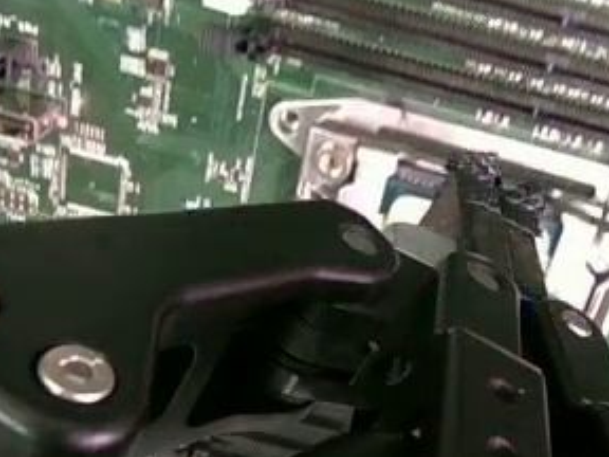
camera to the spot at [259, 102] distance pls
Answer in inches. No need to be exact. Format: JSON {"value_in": 8}
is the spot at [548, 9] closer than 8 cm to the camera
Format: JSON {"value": false}
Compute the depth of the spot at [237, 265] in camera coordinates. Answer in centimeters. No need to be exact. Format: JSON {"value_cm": 10}
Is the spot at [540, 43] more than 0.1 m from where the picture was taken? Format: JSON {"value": true}
